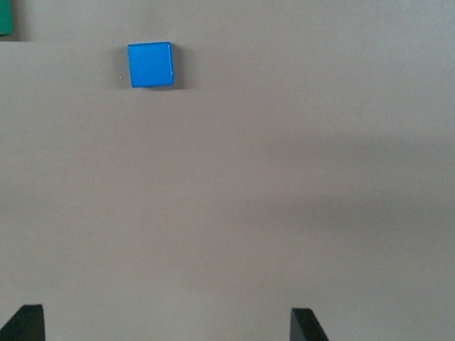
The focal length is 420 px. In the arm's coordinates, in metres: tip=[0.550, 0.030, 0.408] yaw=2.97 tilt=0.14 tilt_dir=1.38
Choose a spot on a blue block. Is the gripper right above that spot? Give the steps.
Blue block: pixel (151, 65)
Spot straight below the gripper: (188, 132)
Offset right in the image ~ -0.042 m
Offset up in the image ~ 0.089 m
Image right, in the arm's axes = (cos(yaw), sin(yaw)) = (cos(2.97), sin(2.97)) = (-0.985, 0.171)
Image up, in the arm's axes = (-sin(yaw), cos(yaw)) = (-0.171, -0.985)
Move = offset right * image right + offset up * image up = -0.042 * (-0.985, 0.171) + 0.089 * (-0.171, -0.985) = (0.026, -0.095) m
Target = tip + move = (0.550, 0.030) + (0.026, -0.095) = (0.576, -0.065) m
Length of the move = sqrt(0.026**2 + (-0.095)**2) = 0.098 m
Lined up (within 0.02 m)? 0.098 >= 0.02, so no
